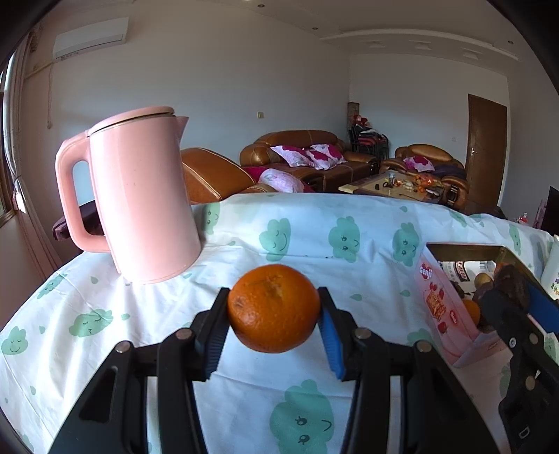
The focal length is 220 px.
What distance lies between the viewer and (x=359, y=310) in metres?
0.200

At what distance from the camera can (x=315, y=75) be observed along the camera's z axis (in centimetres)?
287.9

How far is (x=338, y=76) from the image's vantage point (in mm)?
3255

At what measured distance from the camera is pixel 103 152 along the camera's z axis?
166 mm

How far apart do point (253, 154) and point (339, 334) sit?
253.7 cm

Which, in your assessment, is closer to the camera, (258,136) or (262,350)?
(262,350)

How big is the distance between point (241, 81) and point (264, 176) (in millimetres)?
1789

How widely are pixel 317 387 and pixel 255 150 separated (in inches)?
100.34

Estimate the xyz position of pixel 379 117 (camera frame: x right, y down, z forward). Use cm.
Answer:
(218.2, -248.6, 345.4)

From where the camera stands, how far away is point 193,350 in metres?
0.070

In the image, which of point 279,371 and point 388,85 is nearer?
point 279,371

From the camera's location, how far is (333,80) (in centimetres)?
321.3

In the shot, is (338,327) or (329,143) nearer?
(338,327)

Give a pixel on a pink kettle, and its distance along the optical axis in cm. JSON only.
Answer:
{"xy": [139, 199], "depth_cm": 20.5}

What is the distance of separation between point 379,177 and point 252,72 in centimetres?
206.9

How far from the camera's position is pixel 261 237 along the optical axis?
307mm

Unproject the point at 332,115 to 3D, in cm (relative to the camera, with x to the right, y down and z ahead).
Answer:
(112.2, -234.3, 348.0)

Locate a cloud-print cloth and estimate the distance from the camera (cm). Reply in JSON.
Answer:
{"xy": [307, 240], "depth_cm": 29.5}

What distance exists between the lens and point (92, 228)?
112.4 centimetres
